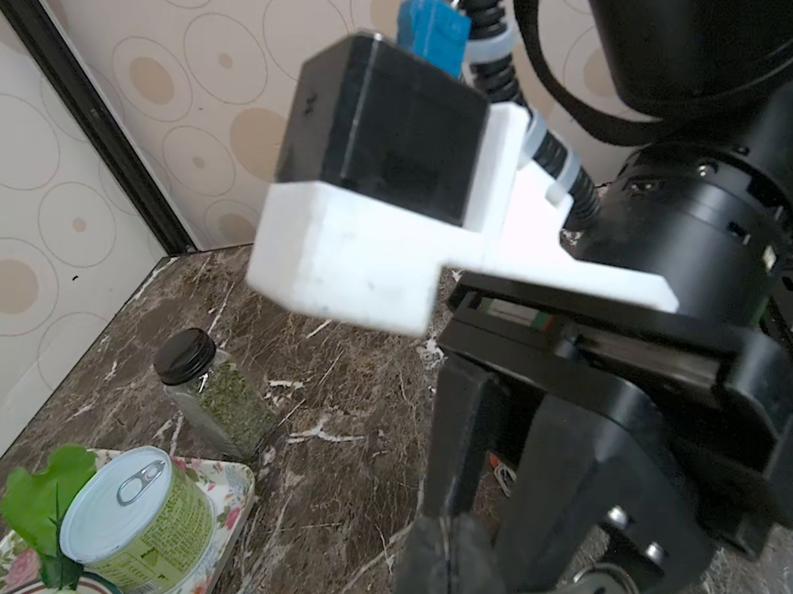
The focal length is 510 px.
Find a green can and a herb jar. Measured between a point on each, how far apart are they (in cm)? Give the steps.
Green can: at (136, 531), depth: about 32.0 cm
Herb jar: at (221, 405), depth: about 39.1 cm
Gap across the image: about 6.0 cm
Depth gap = 39.1 - 32.0 = 7.1 cm
Straight-line distance = sqrt(gap across the image^2 + depth gap^2) = sqrt(6.0^2 + 7.1^2) = 9.3 cm
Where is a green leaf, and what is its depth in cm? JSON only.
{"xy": [40, 494], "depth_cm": 33.1}
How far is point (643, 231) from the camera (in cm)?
14.2
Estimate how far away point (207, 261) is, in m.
0.685
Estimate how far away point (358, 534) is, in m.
0.349
